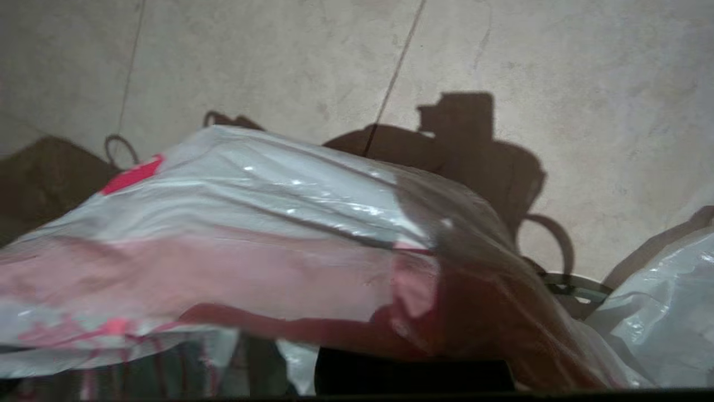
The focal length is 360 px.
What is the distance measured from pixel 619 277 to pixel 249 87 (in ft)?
1.381

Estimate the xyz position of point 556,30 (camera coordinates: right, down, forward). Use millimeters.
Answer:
(171, -150, 308)

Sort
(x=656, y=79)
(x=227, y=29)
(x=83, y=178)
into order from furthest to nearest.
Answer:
(x=83, y=178)
(x=227, y=29)
(x=656, y=79)

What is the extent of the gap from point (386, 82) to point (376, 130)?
47 mm

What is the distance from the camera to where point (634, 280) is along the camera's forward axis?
30.9 cm

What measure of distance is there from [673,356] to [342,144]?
0.334 metres

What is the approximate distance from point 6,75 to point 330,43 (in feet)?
1.533

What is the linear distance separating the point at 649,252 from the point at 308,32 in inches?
15.22

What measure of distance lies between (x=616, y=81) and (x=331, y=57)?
0.260 m

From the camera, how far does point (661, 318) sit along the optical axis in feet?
0.946

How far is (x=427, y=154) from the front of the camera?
359mm

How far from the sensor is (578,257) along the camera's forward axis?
0.341m

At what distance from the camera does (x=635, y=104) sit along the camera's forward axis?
0.304 metres

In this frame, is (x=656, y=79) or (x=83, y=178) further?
(x=83, y=178)

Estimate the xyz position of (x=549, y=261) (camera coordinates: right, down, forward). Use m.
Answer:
(0.185, 0.057, 0.349)

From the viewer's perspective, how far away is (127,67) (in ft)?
1.438

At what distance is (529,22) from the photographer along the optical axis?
0.312 metres

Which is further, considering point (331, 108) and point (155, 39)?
point (155, 39)

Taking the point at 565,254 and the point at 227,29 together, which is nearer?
the point at 565,254

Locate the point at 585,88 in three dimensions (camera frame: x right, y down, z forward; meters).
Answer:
(0.198, -0.100, 0.311)

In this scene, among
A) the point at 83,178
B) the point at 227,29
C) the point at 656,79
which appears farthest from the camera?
the point at 83,178

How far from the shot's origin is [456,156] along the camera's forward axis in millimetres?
352

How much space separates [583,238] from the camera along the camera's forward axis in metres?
0.336
